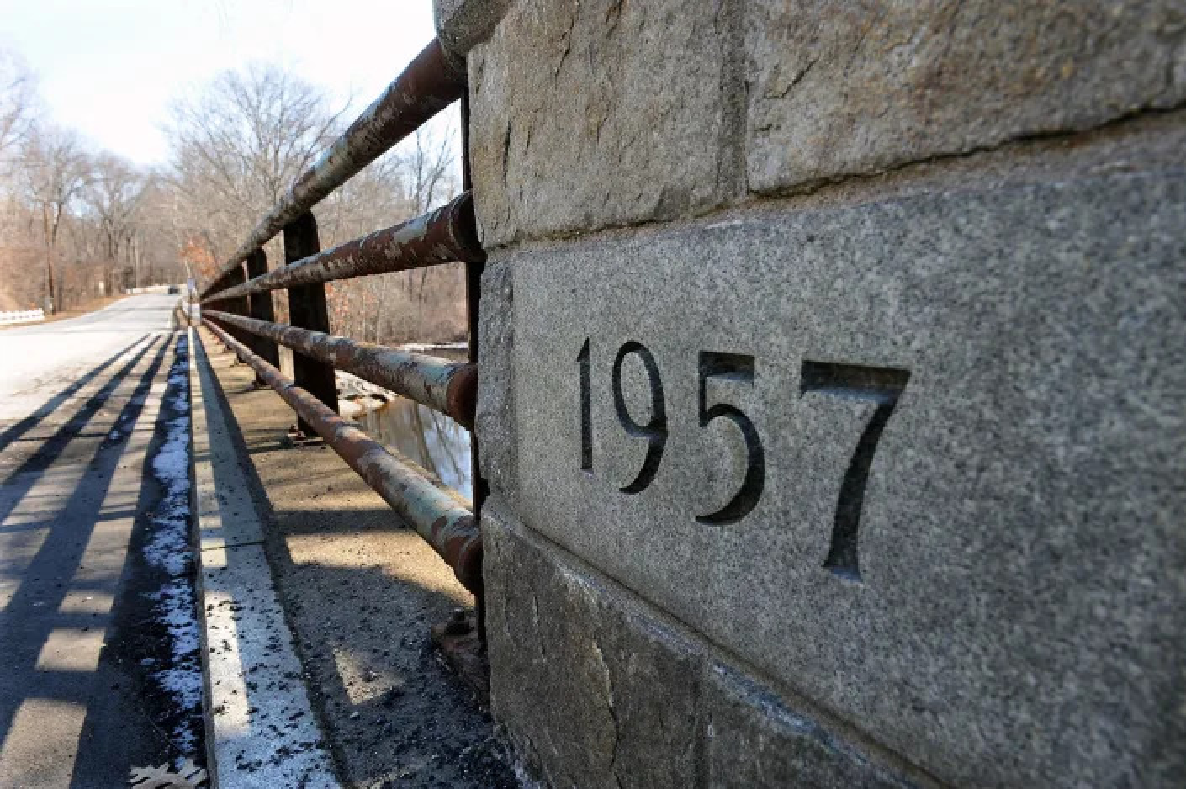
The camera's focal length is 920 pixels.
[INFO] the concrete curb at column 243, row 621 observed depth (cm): 172.4
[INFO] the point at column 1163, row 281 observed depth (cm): 64.7
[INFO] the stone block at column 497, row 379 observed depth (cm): 135.5
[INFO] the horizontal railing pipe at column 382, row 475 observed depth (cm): 182.1
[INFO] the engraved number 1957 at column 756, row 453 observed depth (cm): 88.3
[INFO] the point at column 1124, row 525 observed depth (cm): 66.1
